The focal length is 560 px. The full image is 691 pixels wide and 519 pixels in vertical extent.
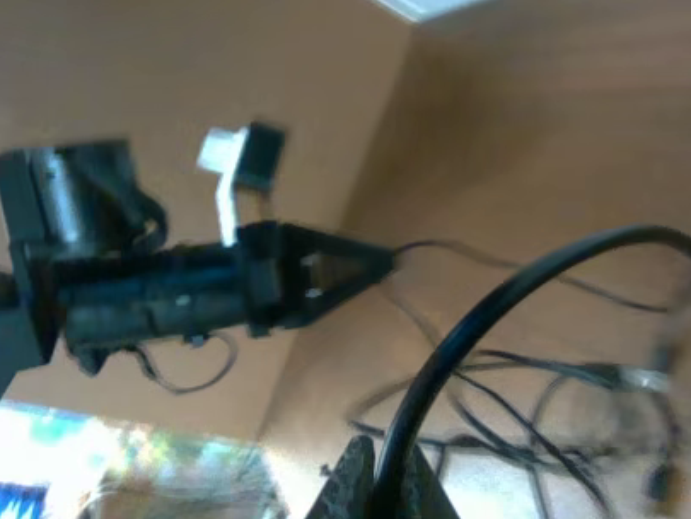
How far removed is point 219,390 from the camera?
0.989 metres

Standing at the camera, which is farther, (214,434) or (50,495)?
(50,495)

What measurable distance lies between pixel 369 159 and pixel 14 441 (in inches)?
85.15

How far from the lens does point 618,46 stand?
0.516 m

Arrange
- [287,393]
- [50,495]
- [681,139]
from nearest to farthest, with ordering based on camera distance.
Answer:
[681,139], [287,393], [50,495]

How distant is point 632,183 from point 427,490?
459mm

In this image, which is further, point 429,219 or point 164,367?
point 164,367

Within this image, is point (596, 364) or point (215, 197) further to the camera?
point (215, 197)

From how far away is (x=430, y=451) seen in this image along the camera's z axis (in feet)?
1.907

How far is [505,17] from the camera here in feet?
2.356

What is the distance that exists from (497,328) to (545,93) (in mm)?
267

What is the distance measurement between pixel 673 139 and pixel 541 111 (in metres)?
0.181

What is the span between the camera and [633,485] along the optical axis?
37.1 centimetres

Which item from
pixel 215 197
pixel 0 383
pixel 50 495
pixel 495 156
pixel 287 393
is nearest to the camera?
pixel 0 383

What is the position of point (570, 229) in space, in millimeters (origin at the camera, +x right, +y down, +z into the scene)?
(210, -28, 501)

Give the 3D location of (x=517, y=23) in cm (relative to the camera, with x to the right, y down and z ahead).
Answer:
(22.0, -30.1, 68.8)

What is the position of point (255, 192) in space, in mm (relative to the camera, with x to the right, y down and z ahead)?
(-55, -42, 350)

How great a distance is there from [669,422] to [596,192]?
21.3 cm

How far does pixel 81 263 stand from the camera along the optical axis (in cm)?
33.8

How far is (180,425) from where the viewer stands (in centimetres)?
97.7

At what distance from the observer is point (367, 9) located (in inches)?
36.49

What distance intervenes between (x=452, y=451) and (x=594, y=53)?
16.85 inches

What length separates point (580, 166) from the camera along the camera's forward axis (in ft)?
1.685
